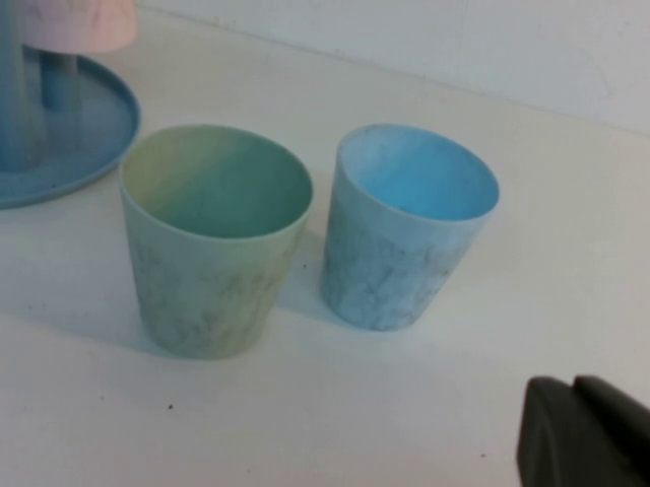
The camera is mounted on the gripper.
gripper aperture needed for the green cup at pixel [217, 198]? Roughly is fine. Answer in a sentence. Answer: From the image, the width of the green cup at pixel [217, 198] is estimated at 7 cm.
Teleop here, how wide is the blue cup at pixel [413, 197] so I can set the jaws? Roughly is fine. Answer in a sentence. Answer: A grasp on the blue cup at pixel [413, 197] requires a jaw opening of about 7 cm.
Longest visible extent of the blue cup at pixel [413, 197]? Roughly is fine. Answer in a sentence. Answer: Along its longest axis, the blue cup at pixel [413, 197] measures 10 cm.
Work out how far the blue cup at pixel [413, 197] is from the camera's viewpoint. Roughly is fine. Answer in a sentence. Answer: The blue cup at pixel [413, 197] sits 33 cm from the camera.
